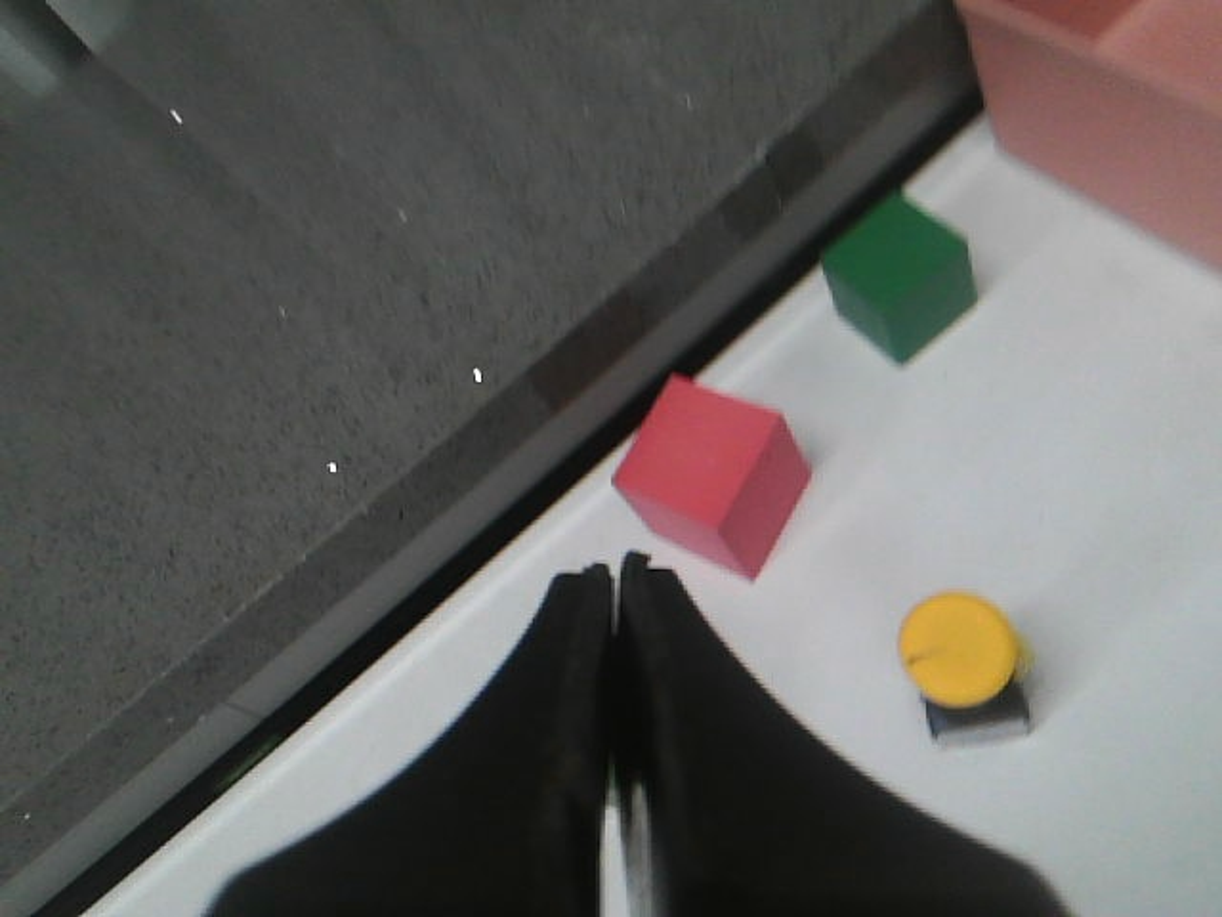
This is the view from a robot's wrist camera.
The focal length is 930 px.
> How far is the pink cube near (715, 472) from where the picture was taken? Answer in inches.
16.0in
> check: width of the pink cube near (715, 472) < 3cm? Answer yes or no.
No
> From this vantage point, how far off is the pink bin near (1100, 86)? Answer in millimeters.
388mm
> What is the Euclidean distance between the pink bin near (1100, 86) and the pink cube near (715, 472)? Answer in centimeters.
22.4cm
